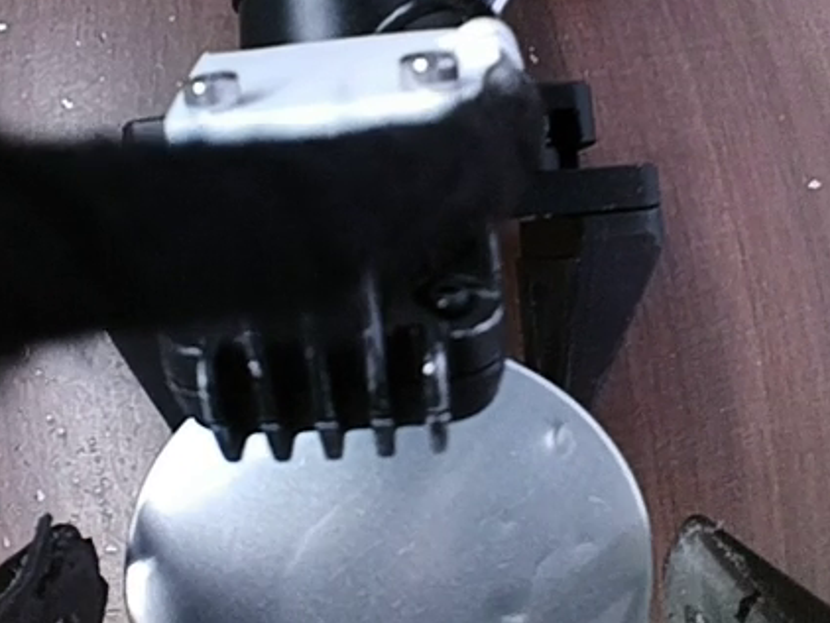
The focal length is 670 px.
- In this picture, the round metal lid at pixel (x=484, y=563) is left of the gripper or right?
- right
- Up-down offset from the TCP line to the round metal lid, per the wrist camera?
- 3 mm up
